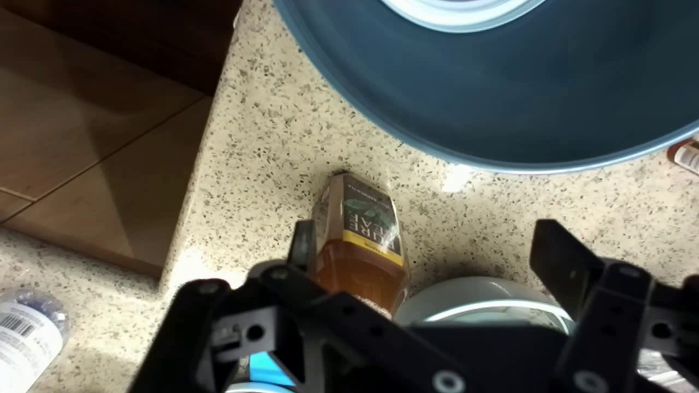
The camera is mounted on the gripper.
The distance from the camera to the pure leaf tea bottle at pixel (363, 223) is 273 mm.
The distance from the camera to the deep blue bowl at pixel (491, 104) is 253 mm.
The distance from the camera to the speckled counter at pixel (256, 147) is 341 mm.
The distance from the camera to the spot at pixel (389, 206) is 324 mm.
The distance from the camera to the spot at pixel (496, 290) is 314 mm.
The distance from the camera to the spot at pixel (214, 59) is 1087 mm.
